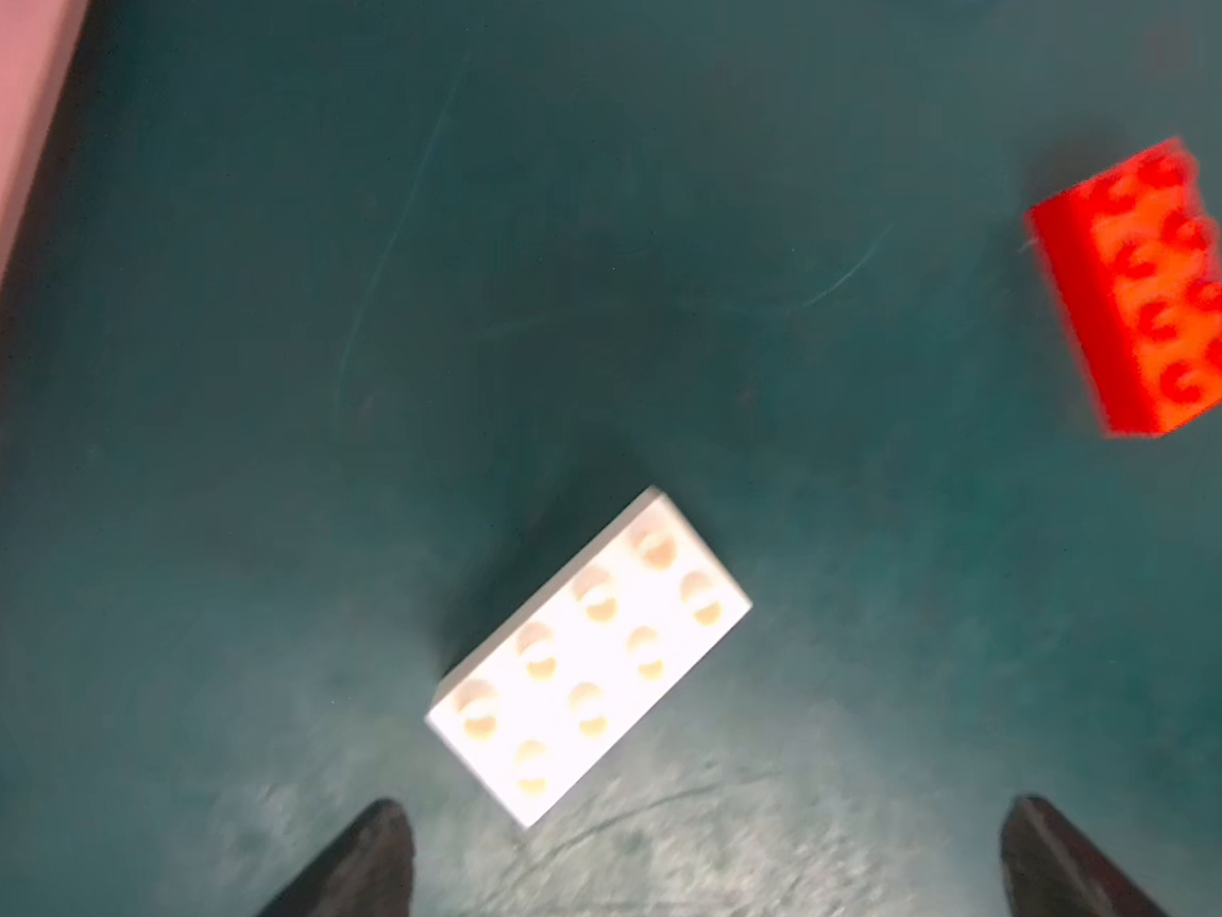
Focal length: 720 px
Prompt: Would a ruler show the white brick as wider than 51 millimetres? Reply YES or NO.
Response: NO

